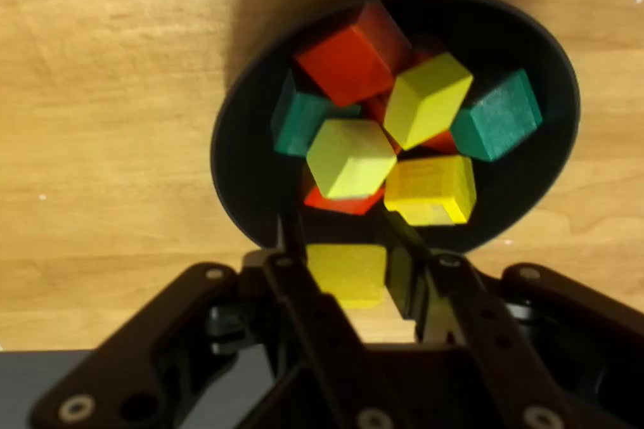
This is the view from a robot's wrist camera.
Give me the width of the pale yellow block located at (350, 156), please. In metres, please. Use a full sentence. The real-world width of the pale yellow block located at (350, 156) is close to 0.047 metres.
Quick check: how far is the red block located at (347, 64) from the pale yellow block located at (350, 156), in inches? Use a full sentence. distance from the red block located at (347, 64) to the pale yellow block located at (350, 156) is roughly 1.7 inches
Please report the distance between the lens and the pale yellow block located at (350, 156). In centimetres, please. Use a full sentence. The pale yellow block located at (350, 156) sits 22.5 centimetres from the camera.
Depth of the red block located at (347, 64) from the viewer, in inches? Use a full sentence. The red block located at (347, 64) is at a depth of 8.2 inches.
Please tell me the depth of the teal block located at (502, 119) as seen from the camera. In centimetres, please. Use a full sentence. From where the picture was taken, the teal block located at (502, 119) is about 22.2 centimetres away.
